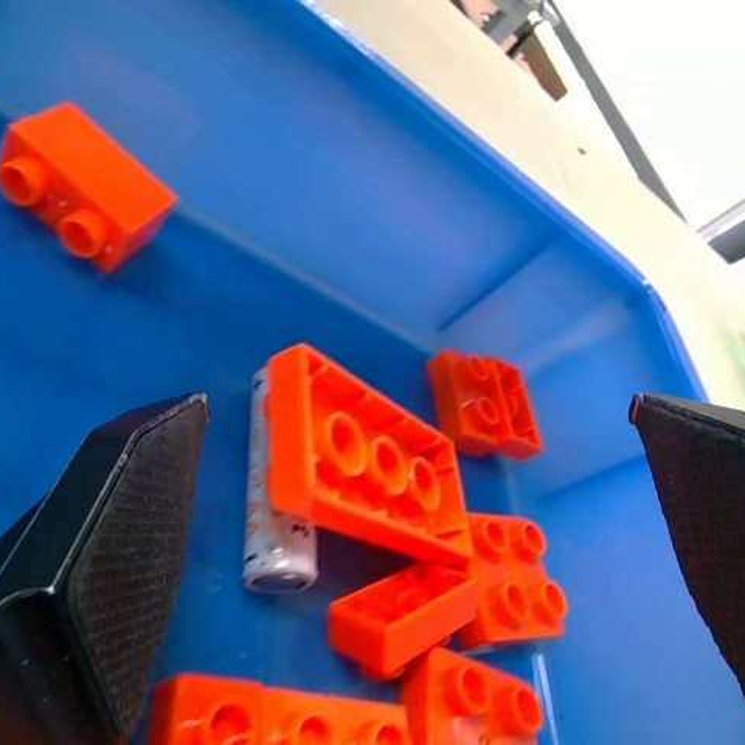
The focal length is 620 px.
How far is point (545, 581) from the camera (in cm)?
16.7
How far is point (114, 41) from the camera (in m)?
0.133
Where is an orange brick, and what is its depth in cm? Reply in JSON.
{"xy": [61, 169], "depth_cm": 12.5}
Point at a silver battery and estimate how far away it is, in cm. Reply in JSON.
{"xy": [278, 550], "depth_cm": 12.5}
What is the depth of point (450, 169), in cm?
16.8
